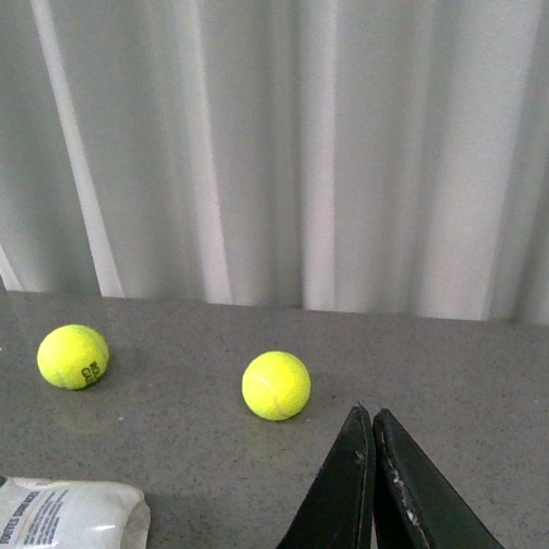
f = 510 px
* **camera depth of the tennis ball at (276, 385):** 48 cm
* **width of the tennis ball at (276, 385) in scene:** 7 cm
